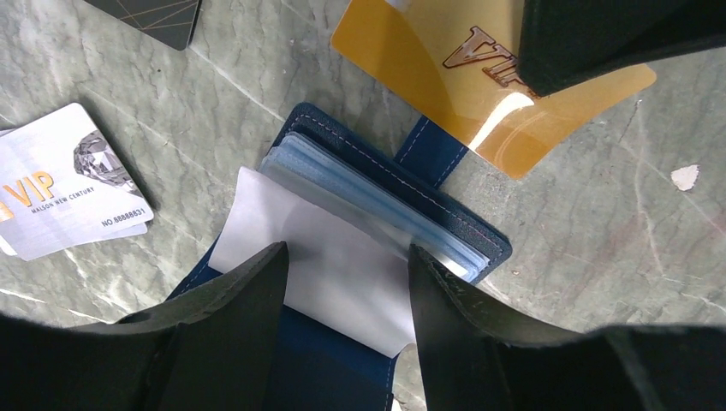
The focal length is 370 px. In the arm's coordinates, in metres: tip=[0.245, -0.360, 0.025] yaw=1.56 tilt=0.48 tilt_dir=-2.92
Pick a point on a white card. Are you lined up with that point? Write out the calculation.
White card: at (71, 199)
Going straight down, the gripper lands at: (346, 251)
Gap right in the image ≈ -0.127 m
Gap up in the image ≈ 0.013 m
Image right, in the arm's axes = (cos(yaw), sin(yaw)) = (cos(1.56), sin(1.56)) = (0.011, 1.000)
Image up, in the arm's axes = (-sin(yaw), cos(yaw)) = (-1.000, 0.011)
Move = gap right × image right + gap up × image up = -0.127 × (0.011, 1.000) + 0.013 × (-1.000, 0.011) = (-0.014, -0.127) m
Goal = tip + move = (0.245, -0.360) + (-0.014, -0.127) = (0.231, -0.487) m
Length of the move = √((-0.014)² + (-0.127)²) = 0.128 m
Lined up (within 0.02 m)? 0.128 ≥ 0.02, so no
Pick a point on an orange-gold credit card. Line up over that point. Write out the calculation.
Orange-gold credit card: at (434, 46)
Going straight down, the gripper lands at: (346, 251)
Gap right in the image ≈ 0.028 m
Gap up in the image ≈ 0.076 m
Image right, in the arm's axes = (cos(yaw), sin(yaw)) = (cos(1.56), sin(1.56)) = (0.011, 1.000)
Image up, in the arm's axes = (-sin(yaw), cos(yaw)) = (-1.000, 0.011)
Move = gap right × image right + gap up × image up = 0.028 × (0.011, 1.000) + 0.076 × (-1.000, 0.011) = (-0.076, 0.029) m
Goal = tip + move = (0.245, -0.360) + (-0.076, 0.029) = (0.169, -0.331) m
Length of the move = √((-0.076)² + 0.029²) = 0.081 m
Lined up already (within 0.02 m)? 0.081 ≥ 0.02, so no
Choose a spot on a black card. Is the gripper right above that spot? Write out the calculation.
Black card: at (164, 17)
Going straight down, the gripper lands at: (346, 251)
Gap right in the image ≈ -0.065 m
Gap up in the image ≈ 0.085 m
Image right, in the arm's axes = (cos(yaw), sin(yaw)) = (cos(1.56), sin(1.56)) = (0.011, 1.000)
Image up, in the arm's axes = (-sin(yaw), cos(yaw)) = (-1.000, 0.011)
Move = gap right × image right + gap up × image up = -0.065 × (0.011, 1.000) + 0.085 × (-1.000, 0.011) = (-0.086, -0.064) m
Goal = tip + move = (0.245, -0.360) + (-0.086, -0.064) = (0.159, -0.424) m
Length of the move = √((-0.086)² + (-0.064)²) = 0.107 m
Lined up (within 0.02 m)? 0.107 ≥ 0.02, so no
